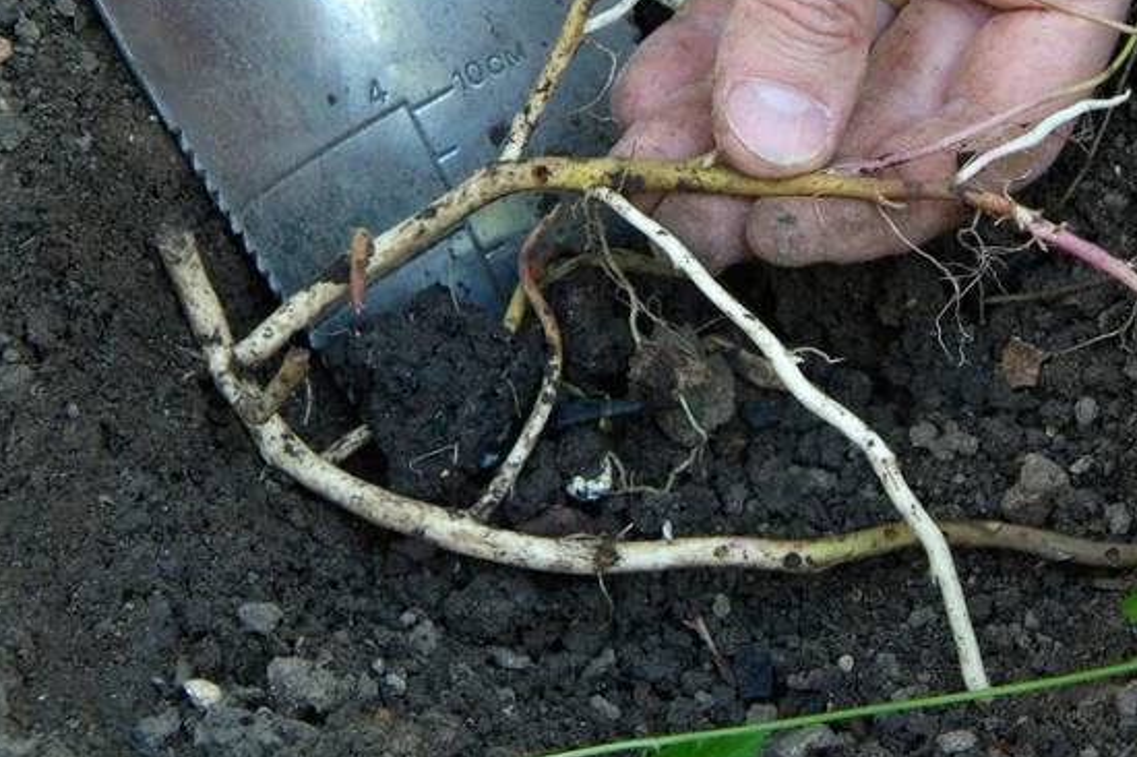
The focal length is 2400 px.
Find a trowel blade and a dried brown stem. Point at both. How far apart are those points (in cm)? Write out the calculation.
Trowel blade: pixel (364, 1), depth ≈ 55.6 cm
Dried brown stem: pixel (552, 180), depth ≈ 50.2 cm
Offset across the image ≈ 6.7 cm
Depth offset = 55.6 − 50.2 = 5.4 cm
Distance = √(offset across the image² + depth offset²) = √(6.7² + 5.4²) = 8.6 cm
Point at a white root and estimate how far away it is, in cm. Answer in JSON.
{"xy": [584, 547], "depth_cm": 49.0}
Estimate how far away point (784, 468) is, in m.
0.526
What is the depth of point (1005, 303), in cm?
53.3
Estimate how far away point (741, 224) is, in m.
0.534
